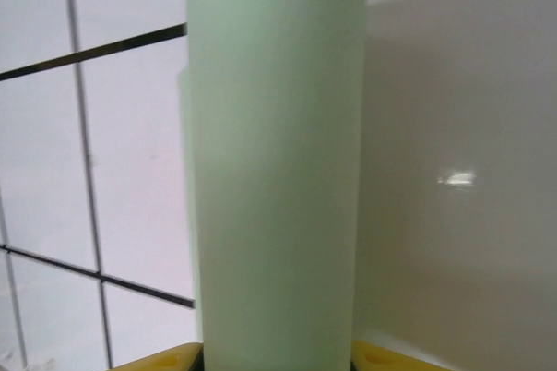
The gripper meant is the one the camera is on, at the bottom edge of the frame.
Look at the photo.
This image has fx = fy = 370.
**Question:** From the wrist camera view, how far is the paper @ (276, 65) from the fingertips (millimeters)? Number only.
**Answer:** 70

